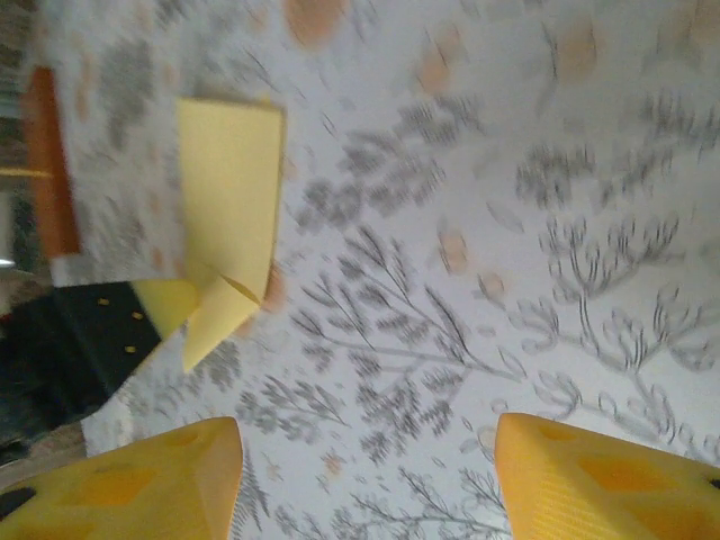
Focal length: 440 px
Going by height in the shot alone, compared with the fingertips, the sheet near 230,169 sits higher.
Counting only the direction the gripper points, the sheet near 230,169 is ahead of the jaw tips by 18.3 cm.
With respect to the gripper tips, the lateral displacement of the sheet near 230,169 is 7.6 cm to the left.
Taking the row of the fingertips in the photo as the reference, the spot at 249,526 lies below it.
